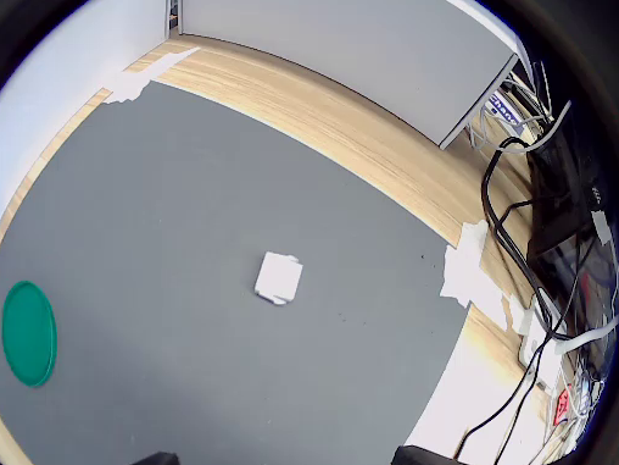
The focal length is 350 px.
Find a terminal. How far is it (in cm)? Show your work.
Location: (279, 280)
Endpoints: (271, 302), (285, 255)
Apparent size = sqrt((285 - 271)^2 + (302 - 255)^2) = 49 px
Physical size ≈ 3.0 cm
Distance = focal length * physical size / apparent size = 350 * 3.0 / 49 = 21.4 cm
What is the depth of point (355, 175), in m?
0.253
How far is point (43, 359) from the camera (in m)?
0.183
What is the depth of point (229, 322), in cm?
21.4
